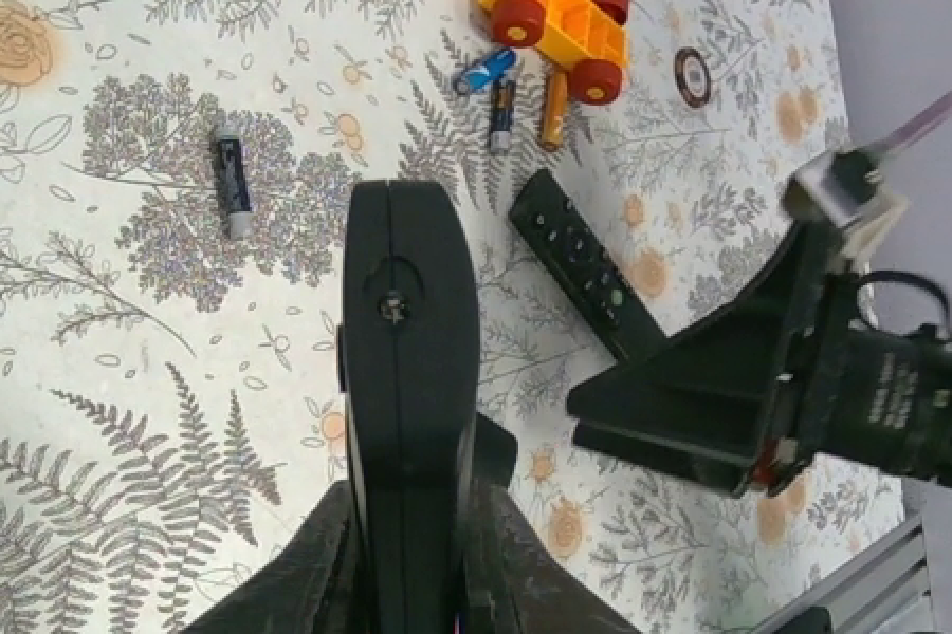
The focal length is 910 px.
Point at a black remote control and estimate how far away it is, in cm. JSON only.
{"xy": [544, 216], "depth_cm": 47.0}
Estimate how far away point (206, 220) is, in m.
0.350
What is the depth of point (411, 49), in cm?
43.1
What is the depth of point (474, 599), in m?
0.095
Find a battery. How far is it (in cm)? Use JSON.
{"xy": [227, 146], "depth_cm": 34.9}
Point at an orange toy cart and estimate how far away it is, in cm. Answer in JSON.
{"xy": [557, 20], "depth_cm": 48.9}
